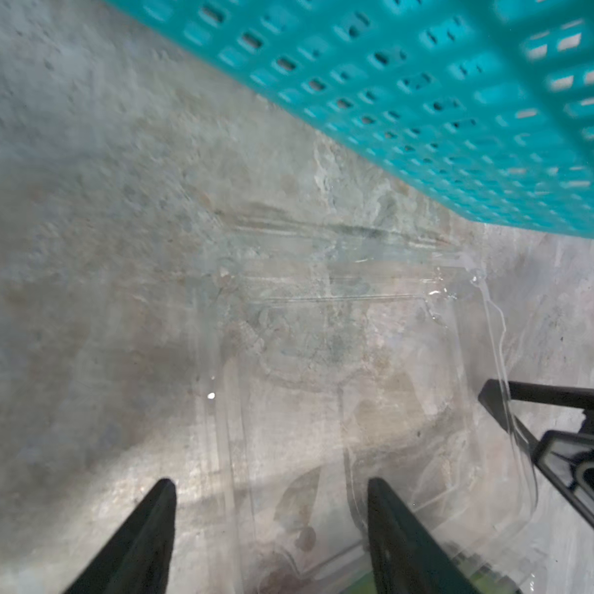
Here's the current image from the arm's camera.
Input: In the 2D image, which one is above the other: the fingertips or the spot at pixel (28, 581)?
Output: the fingertips
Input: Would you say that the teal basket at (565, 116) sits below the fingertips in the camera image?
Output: no
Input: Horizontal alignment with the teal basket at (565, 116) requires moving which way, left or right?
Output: right
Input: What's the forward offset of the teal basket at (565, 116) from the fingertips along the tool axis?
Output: around 0.8 in
